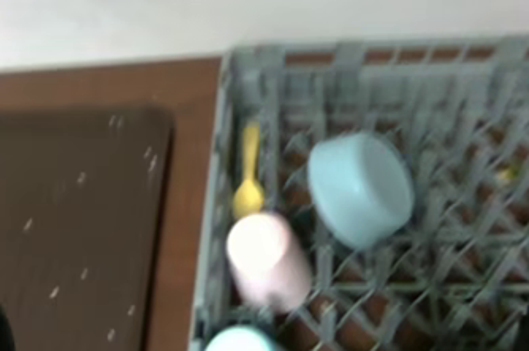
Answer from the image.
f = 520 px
Question: How far does the pink cup at (271,272) lie from the point of view of this shot? In centimetres, please.
Answer: 44.4 centimetres

Question: Estimate the pink cup at (271,272)'s real width, not how big it looks in the image. In centimetres, please.
Answer: 6.4 centimetres

Question: Estimate the camera's range to the dark brown serving tray at (35,230). In centimetres, please.
Answer: 59.8 centimetres

